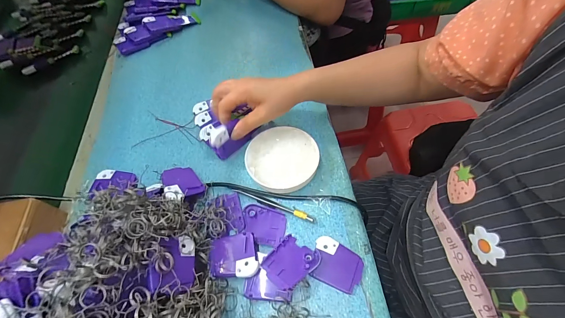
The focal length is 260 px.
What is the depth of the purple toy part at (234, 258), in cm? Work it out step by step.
Edge pixels: (209, 255), (256, 256)
Actual size ≈ 5.8 cm
Apparent size = √((256 − 209)² + (256 − 255)²) = 47 px
Distance from the camera = focal length × actual size ÷ apparent size = 260 × 5.8 ÷ 47 = 32.1 cm
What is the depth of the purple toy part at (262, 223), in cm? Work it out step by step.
Edge pixels: (244, 224), (286, 224)
Actual size ≈ 5.7 cm
Apparent size = 286 − 244 = 42 px
Distance from the camera = focal length × actual size ÷ apparent size = 260 × 5.7 ÷ 42 = 35.3 cm
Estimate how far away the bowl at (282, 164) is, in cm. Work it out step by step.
Edge pixels: (244, 160), (319, 160)
Actual size ≈ 11.4 cm
Apparent size = 319 − 244 = 75 px
Distance from the camera = focal length × actual size ÷ apparent size = 260 × 11.4 ÷ 75 = 39.5 cm
